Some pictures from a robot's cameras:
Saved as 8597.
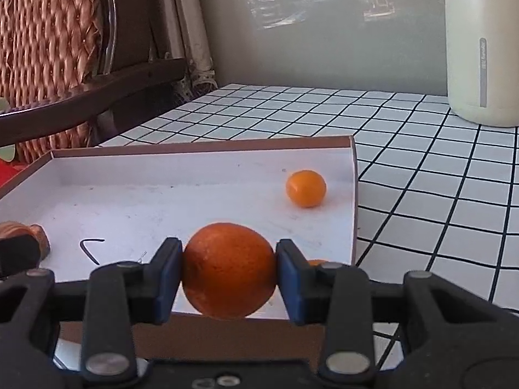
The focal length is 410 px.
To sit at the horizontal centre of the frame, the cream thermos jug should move left.
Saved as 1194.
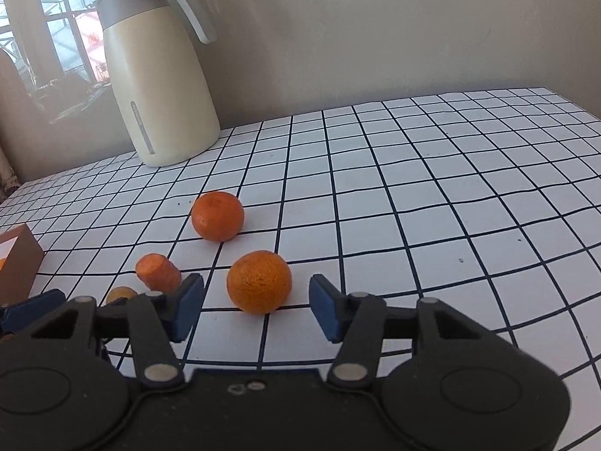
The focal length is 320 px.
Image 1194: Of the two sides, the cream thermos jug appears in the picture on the left.
